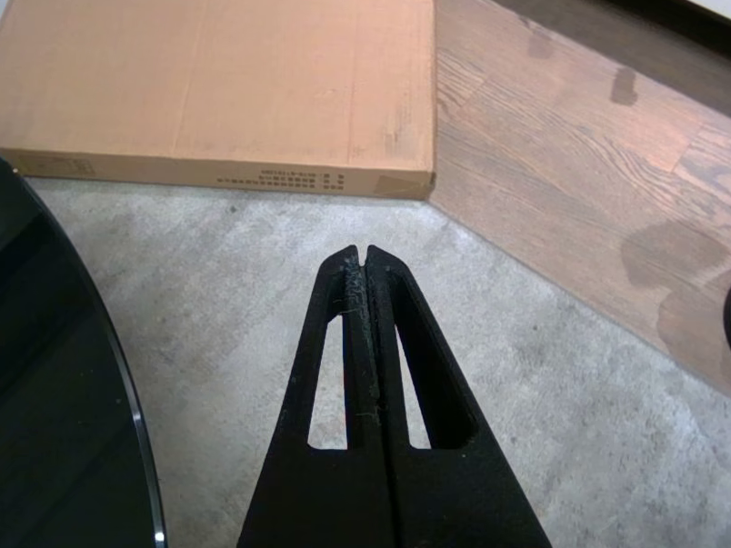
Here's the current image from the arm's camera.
The camera's distance to the spot at (x=154, y=116) comes out to 85.9 cm.
Of the spot at (x=583, y=493) and the spot at (x=400, y=243), the lower depth value goes to the spot at (x=583, y=493).
Of the spot at (x=248, y=477) and the spot at (x=210, y=142), the camera is closer to the spot at (x=248, y=477).
From the viewpoint of this photo, the spot at (x=104, y=255) is 84.1 cm away.
From the lens, the spot at (x=275, y=215) is about 88.1 cm away.
